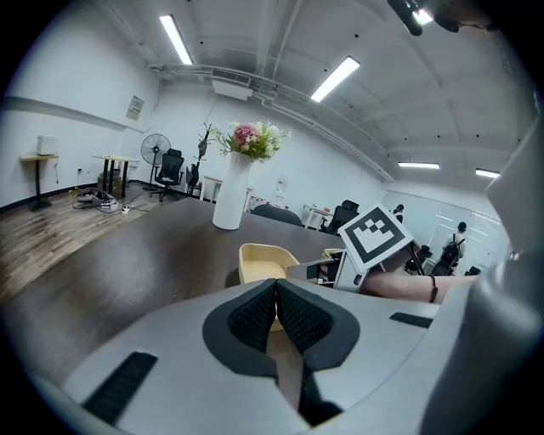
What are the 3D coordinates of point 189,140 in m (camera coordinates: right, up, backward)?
(-2.018, 1.862, -2.542)

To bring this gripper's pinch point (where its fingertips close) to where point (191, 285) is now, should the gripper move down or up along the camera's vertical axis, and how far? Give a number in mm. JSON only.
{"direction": "down", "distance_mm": 52}

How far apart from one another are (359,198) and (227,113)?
4.654 metres

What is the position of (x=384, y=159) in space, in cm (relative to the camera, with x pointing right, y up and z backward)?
(395.3, 204.1, -347.0)

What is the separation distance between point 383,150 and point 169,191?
6.342 m

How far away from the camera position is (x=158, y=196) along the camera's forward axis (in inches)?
88.76

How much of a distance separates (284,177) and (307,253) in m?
3.049

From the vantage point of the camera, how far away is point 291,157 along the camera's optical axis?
3135mm

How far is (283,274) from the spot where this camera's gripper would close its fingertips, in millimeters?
160

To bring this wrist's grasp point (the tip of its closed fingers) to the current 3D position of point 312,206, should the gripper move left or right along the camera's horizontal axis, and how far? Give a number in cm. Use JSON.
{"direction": "right", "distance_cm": 96.8}

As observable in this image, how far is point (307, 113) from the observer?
273.2 cm

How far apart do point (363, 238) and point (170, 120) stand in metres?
4.210

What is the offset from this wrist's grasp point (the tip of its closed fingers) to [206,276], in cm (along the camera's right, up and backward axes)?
(-11.9, -4.8, -8.2)

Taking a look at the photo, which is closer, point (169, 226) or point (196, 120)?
point (169, 226)

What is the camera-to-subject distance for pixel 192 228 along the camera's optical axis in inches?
12.55

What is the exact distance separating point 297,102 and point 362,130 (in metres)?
1.724

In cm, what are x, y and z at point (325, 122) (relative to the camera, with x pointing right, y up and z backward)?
(143.9, 255.7, -288.3)

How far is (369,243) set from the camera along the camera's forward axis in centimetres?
11.8

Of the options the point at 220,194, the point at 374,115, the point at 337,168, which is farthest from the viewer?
the point at 337,168

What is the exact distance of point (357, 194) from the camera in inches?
148.11

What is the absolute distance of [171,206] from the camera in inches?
15.67

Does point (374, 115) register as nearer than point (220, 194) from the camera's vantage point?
No

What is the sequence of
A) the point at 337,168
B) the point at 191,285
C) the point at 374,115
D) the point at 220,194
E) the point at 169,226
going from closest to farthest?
the point at 191,285
the point at 169,226
the point at 220,194
the point at 374,115
the point at 337,168

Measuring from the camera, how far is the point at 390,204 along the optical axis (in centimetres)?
363.1

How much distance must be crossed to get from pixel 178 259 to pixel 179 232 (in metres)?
0.109

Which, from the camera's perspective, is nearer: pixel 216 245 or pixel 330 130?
pixel 216 245

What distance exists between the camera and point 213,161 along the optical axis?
111.51 inches
